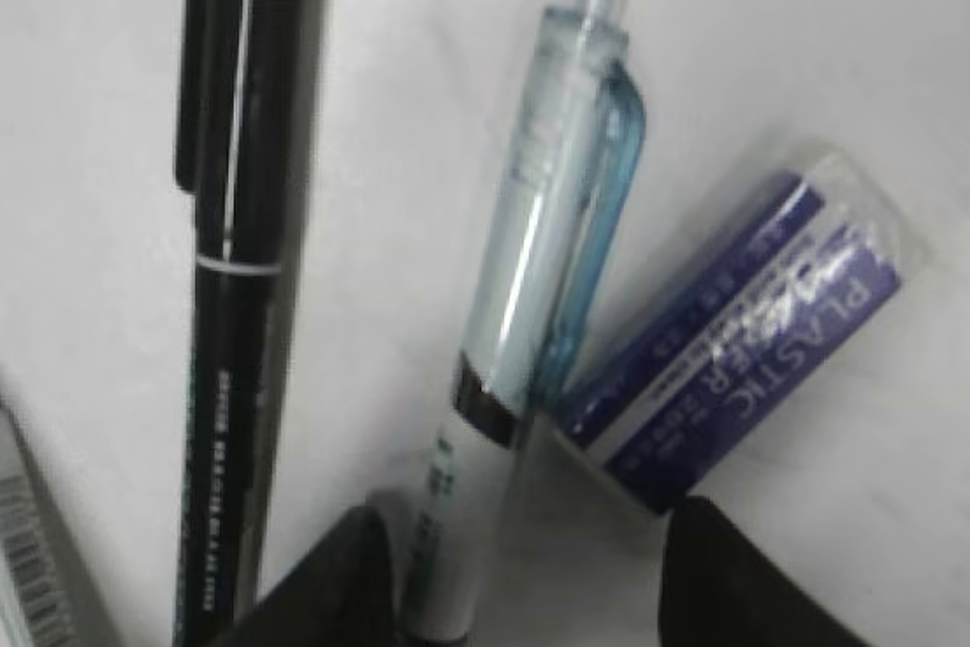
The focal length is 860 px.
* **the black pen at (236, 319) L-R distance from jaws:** 3.4cm left.
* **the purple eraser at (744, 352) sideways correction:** 2.6cm right.
